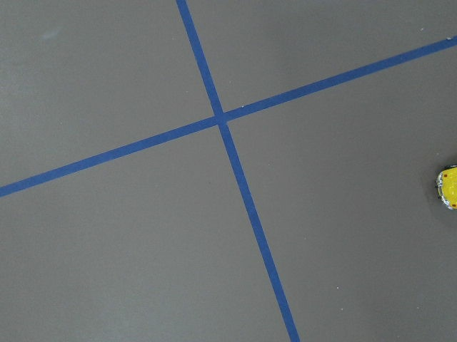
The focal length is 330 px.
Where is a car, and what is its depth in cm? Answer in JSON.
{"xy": [448, 189], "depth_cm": 34.7}
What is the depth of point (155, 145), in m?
0.36
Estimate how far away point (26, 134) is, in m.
0.36
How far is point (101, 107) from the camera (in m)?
0.36
